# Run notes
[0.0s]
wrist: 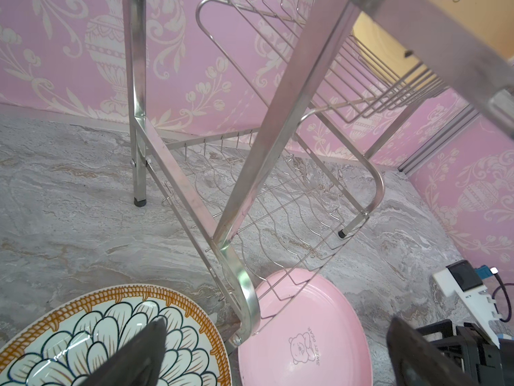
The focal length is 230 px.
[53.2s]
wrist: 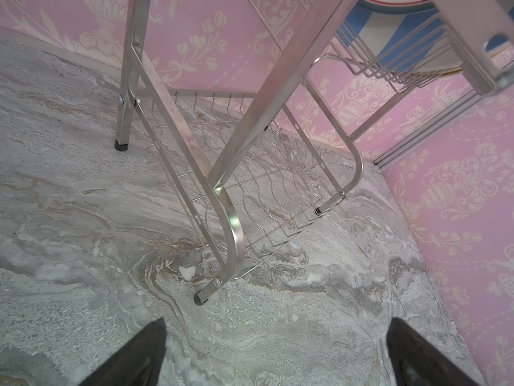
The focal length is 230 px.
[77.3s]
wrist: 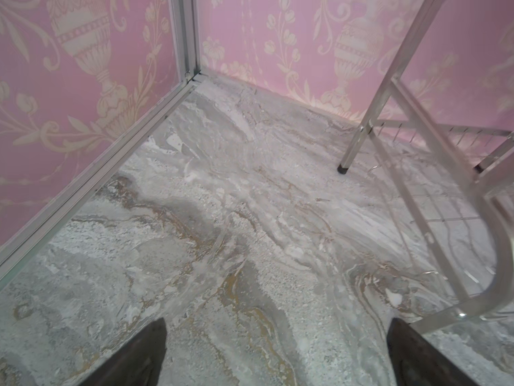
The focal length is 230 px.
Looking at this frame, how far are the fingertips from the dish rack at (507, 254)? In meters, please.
0.174
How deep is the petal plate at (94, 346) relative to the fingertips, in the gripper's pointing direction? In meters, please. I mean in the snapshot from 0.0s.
0.087
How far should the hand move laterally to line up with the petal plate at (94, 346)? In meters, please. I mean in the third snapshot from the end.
left 0.184
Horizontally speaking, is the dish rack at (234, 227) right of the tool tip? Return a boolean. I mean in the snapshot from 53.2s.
False
